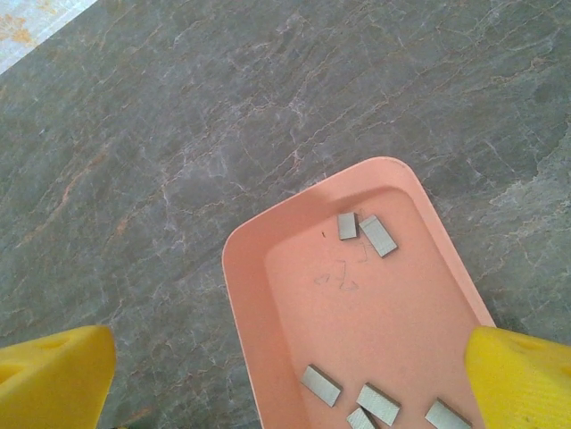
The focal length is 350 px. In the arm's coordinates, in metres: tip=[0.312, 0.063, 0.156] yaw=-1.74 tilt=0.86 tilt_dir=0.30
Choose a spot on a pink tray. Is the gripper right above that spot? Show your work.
Pink tray: pixel (389, 322)
Spot straight below the gripper: (396, 326)
Offset right in the image ≈ -0.004 m
Offset up in the image ≈ 0.002 m
Image right, in the arm's axes = (cos(yaw), sin(yaw)) = (cos(-1.74), sin(-1.74)) = (-0.168, -0.986)
Image up, in the arm's axes = (-sin(yaw), cos(yaw)) = (0.986, -0.168)
Move = offset right × image right + offset up × image up = -0.004 × (-0.168, -0.986) + 0.002 × (0.986, -0.168) = (0.003, 0.004) m
Goal = tip + move = (0.312, 0.063) + (0.003, 0.004) = (0.315, 0.067) m
Distance to move = √(0.003² + 0.004²) = 0.005 m
Lined up (within 0.02 m)? 0.005 < 0.02, so yes
